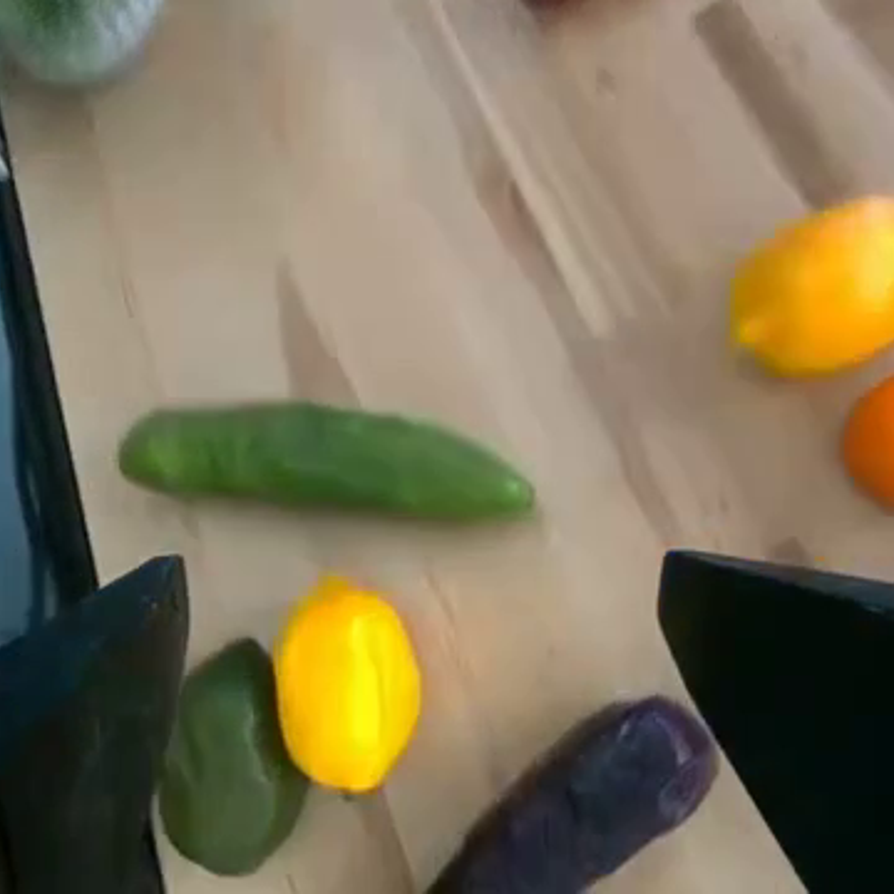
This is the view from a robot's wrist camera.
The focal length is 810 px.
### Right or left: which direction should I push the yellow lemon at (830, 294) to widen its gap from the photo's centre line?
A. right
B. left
A. right

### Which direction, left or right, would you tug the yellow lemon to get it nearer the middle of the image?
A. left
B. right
A. left

